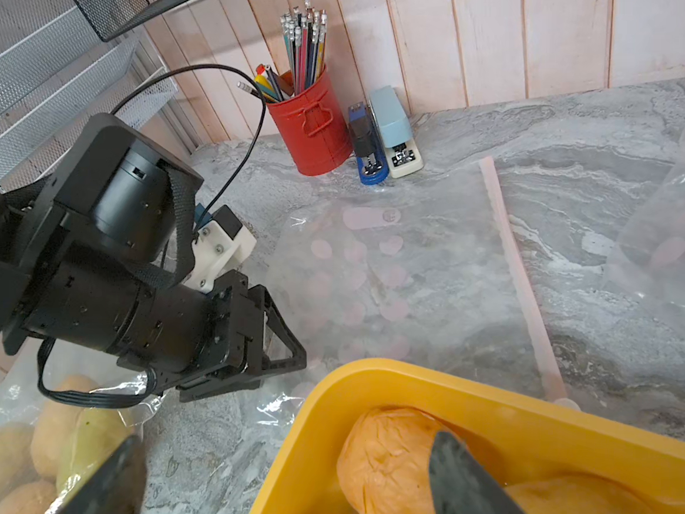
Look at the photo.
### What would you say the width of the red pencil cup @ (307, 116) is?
8.8 cm.

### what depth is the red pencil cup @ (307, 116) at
51.7 cm.

